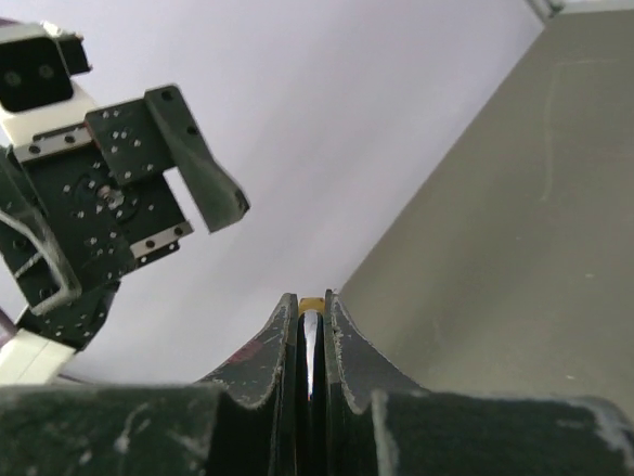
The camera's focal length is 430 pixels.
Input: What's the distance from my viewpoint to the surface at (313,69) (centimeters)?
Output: 66.3 cm
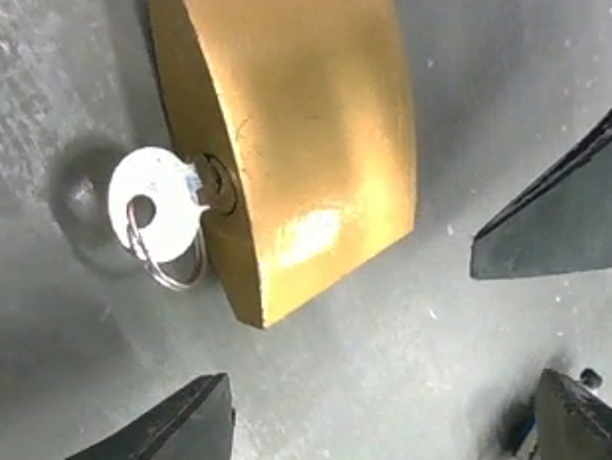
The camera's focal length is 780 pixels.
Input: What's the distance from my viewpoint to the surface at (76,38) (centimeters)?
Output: 13.5 cm
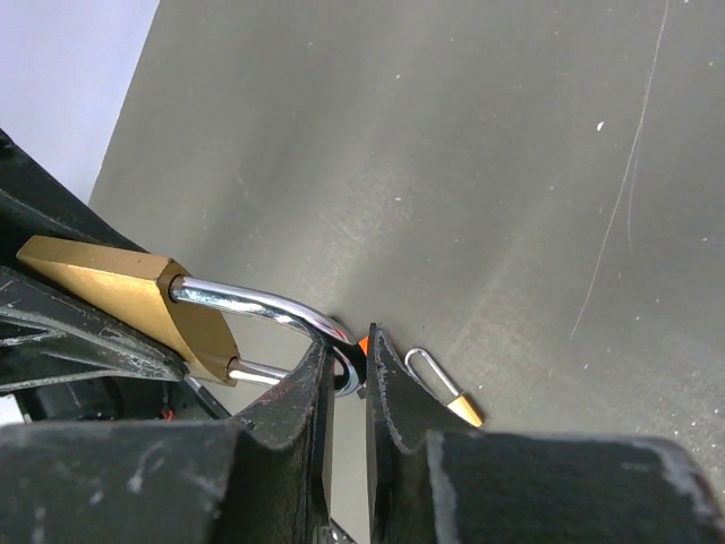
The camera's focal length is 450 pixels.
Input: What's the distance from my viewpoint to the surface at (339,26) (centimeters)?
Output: 41.2 cm
